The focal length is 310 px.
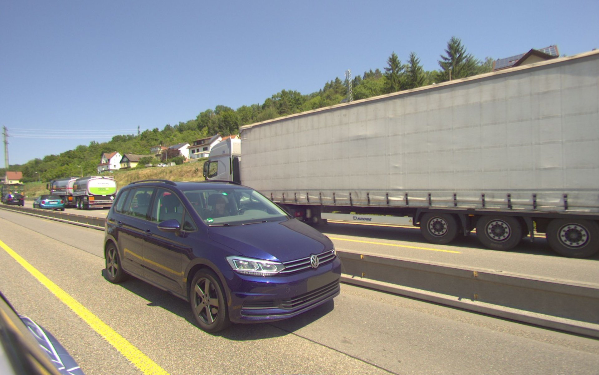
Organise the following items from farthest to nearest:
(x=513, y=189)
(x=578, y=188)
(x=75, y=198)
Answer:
(x=75, y=198) → (x=513, y=189) → (x=578, y=188)

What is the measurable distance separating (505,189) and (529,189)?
429 millimetres

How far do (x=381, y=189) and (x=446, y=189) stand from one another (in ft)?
5.58

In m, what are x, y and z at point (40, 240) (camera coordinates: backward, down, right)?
(-9.91, 1.68, -8.09)

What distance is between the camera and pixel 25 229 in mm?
13437

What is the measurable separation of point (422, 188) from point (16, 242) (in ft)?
39.9

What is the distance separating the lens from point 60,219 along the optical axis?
53.7 feet

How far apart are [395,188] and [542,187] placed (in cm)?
318

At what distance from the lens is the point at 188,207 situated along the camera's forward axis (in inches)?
227

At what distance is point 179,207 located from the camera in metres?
5.97

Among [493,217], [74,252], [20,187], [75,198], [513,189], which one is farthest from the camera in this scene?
[20,187]

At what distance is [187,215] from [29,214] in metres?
23.6

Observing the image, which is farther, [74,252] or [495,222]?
[74,252]

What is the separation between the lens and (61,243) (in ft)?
30.4

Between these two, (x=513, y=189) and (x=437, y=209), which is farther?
(x=437, y=209)

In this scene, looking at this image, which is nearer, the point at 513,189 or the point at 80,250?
the point at 513,189

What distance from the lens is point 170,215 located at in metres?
4.32

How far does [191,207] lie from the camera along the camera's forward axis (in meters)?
5.82

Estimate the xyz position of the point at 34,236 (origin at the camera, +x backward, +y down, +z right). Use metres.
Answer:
(-11.09, 1.74, -9.29)

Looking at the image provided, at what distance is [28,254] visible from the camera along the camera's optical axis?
7.69 meters

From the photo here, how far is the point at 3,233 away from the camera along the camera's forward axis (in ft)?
39.8

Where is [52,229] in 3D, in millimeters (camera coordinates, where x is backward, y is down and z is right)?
(-13234, 1779, -10290)

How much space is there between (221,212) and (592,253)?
7225 mm
